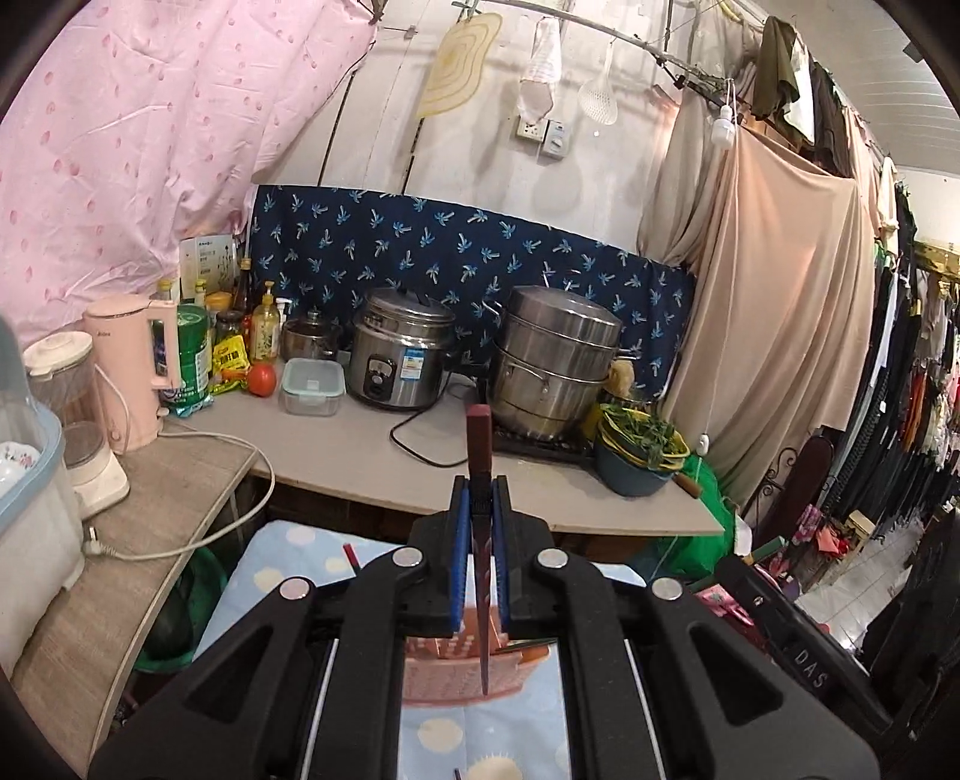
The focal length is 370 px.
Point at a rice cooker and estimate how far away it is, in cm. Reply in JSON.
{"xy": [399, 363], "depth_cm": 81.8}
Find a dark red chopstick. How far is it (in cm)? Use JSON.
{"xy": [480, 474], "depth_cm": 10.7}
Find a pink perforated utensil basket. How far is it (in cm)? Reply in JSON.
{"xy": [456, 672], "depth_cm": 27.3}
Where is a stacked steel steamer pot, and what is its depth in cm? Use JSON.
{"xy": [555, 363], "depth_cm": 76.5}
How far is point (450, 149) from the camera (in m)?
0.980
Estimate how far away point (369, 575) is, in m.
0.071
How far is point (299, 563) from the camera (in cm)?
45.6
